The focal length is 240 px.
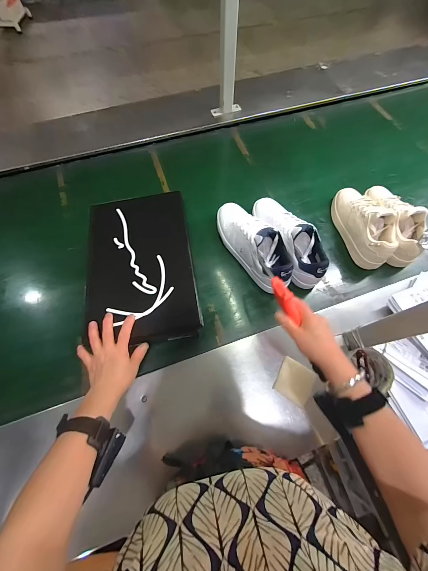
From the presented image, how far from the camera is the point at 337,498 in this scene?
978mm

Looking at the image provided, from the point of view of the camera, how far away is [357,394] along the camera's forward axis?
13.87 inches

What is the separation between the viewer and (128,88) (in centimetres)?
185.2

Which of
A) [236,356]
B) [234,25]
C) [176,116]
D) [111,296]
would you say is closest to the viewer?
[111,296]

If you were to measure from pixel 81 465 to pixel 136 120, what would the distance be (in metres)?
1.080

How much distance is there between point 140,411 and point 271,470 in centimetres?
32.7

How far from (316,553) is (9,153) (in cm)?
124.8

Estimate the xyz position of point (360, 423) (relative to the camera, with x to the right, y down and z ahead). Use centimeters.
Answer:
(19.3, 17.9, 34.2)

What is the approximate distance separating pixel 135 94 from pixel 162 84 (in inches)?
9.30

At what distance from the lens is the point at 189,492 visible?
0.260 m

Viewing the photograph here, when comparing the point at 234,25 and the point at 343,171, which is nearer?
the point at 234,25

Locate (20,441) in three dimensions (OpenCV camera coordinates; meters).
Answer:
(-0.366, 0.291, 0.487)

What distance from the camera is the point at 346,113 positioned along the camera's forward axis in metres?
0.909

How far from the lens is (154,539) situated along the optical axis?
22.3 centimetres

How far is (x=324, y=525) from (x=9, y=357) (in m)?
0.746

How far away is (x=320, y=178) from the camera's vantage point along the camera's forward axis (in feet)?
2.674

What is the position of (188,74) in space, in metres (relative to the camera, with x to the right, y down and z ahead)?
(-0.204, -1.670, 1.774)

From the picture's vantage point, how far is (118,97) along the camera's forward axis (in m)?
1.841

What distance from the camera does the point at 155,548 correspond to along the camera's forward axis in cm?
21.7

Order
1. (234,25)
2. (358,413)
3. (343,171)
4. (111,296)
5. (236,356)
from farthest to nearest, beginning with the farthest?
(343,171), (234,25), (236,356), (111,296), (358,413)

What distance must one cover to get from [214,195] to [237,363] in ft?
2.647

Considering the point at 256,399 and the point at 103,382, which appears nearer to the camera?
the point at 103,382

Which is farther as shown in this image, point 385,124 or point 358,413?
point 385,124
